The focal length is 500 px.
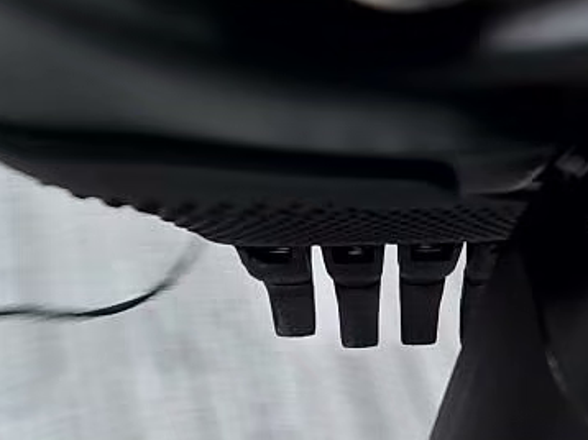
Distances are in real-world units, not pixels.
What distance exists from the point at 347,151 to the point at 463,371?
1.65 inches

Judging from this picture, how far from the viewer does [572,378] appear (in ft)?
0.194

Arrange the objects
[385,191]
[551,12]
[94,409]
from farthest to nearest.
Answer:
[94,409]
[385,191]
[551,12]

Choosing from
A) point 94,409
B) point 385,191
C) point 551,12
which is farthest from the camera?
point 94,409

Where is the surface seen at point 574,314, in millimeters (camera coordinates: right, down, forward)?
(37, 12, 59)

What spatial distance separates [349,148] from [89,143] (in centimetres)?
3.3

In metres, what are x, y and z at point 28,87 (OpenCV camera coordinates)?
(-0.029, -0.014, 0.067)

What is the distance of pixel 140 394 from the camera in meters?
0.665

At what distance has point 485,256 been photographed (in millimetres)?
109

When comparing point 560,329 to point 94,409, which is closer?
point 560,329

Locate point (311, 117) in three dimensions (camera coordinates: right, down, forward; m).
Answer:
(0.002, -0.012, 0.064)

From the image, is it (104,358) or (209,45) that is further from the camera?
(104,358)

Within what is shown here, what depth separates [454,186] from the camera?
0.212ft

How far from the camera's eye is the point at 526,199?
0.229 feet

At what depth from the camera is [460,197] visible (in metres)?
0.068

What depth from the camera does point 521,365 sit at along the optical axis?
65mm

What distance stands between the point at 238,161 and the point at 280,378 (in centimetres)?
63.8

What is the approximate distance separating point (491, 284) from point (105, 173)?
0.189ft

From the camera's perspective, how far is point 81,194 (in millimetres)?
84

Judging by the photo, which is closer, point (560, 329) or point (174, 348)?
point (560, 329)

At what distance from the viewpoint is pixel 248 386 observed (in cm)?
66.6
